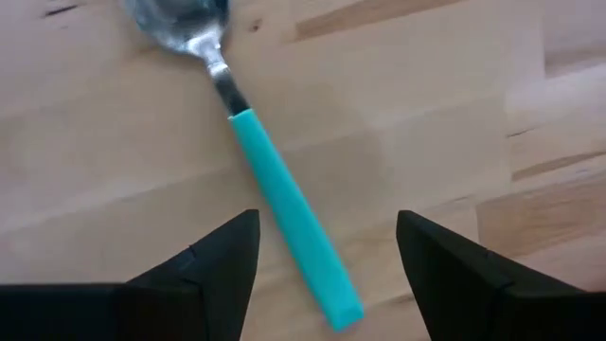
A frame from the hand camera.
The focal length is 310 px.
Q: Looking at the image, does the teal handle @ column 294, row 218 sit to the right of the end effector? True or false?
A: False.
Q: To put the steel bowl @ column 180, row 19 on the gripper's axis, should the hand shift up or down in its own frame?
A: Up.
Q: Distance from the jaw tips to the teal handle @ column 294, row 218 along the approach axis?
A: 2.7 cm.
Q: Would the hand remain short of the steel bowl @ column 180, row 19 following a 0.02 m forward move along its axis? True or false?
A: True.
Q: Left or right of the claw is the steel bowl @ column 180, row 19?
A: Left.
